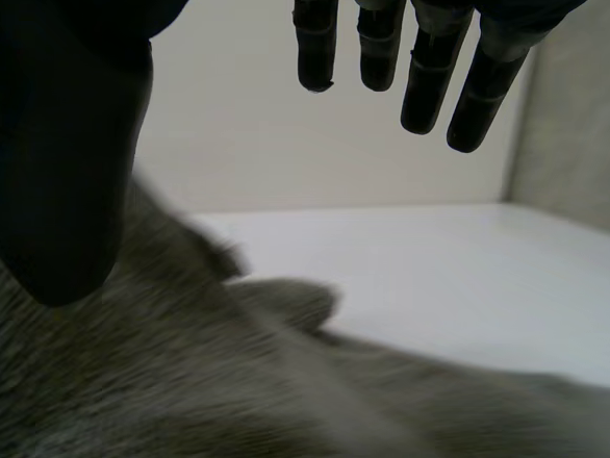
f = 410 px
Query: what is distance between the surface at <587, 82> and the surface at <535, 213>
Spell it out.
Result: Twenty-two centimetres.
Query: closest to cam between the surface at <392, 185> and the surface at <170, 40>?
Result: The surface at <170, 40>.
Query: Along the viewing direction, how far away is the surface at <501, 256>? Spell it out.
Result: Fifty-three centimetres.
